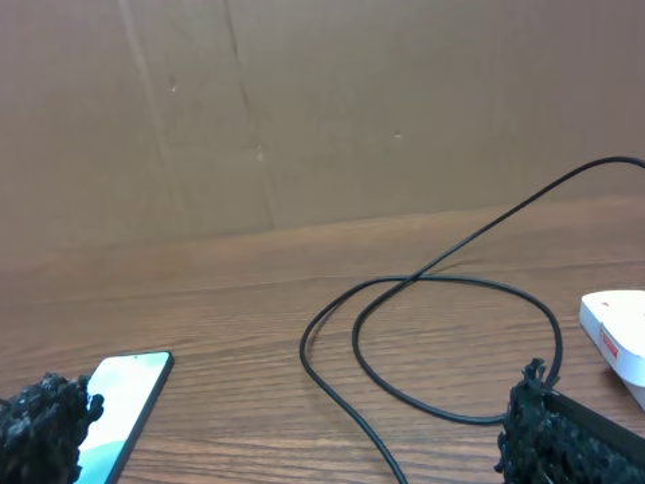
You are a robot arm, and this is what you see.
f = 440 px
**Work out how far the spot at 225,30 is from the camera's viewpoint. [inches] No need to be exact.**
The camera is 22 in from the spot at 225,30.

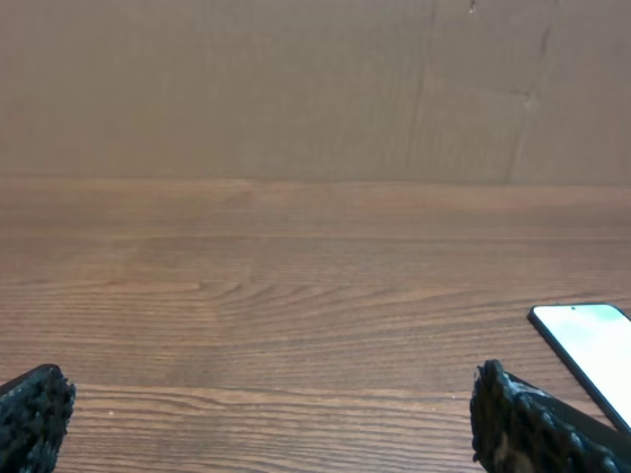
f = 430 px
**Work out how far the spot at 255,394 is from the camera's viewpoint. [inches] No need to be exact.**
The camera is 12 in from the spot at 255,394.

